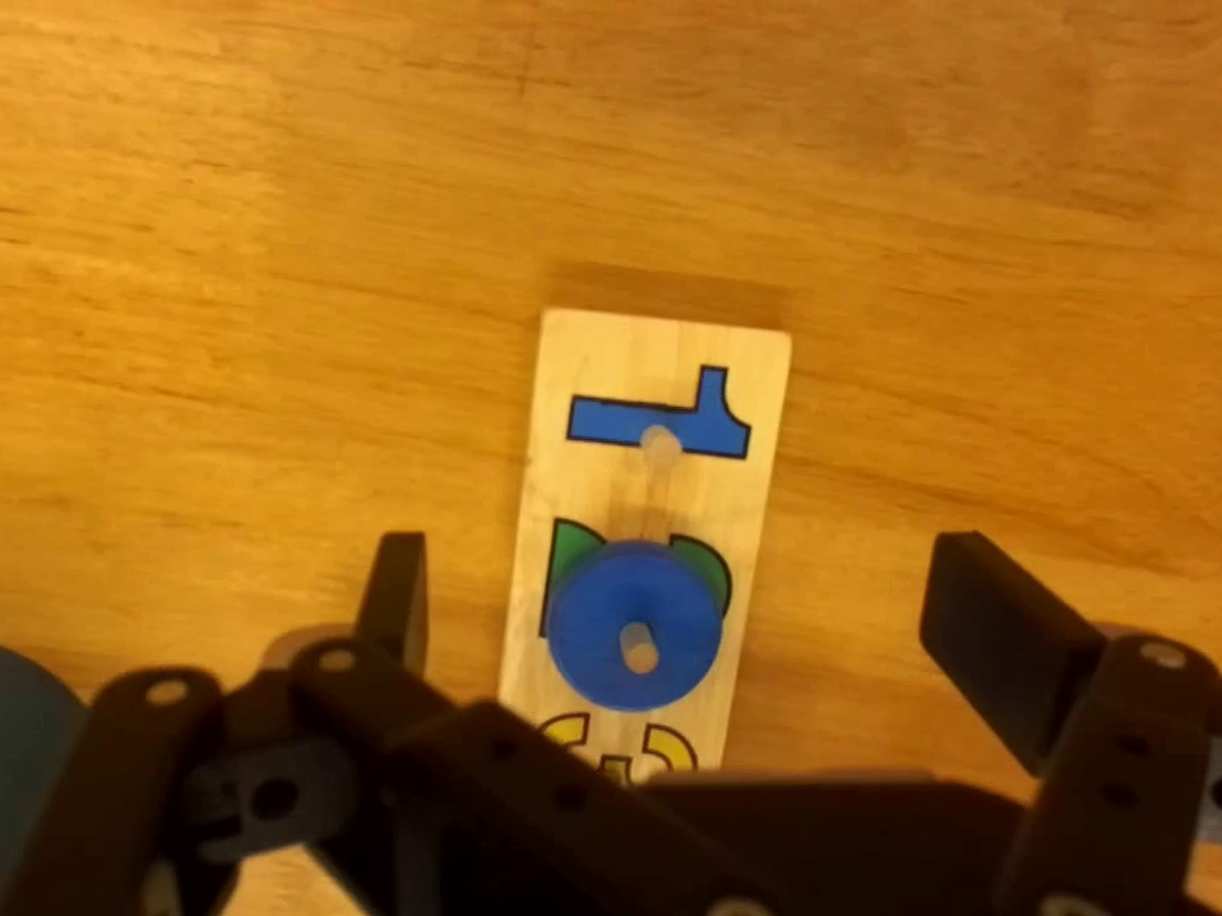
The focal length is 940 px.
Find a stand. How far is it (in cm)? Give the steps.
Location: (591, 490)
Edge pixels: (516, 533), (755, 562)
Size in pixels = √((755 − 516)² + (562 − 533)²) = 241 px
Physical size ≈ 5.5 cm
Distance = focal length × physical size ÷ size in pixels = 940 × 5.5 ÷ 241 = 21.5 cm
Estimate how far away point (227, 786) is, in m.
0.107
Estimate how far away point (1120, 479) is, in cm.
21.6
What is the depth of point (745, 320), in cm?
20.9
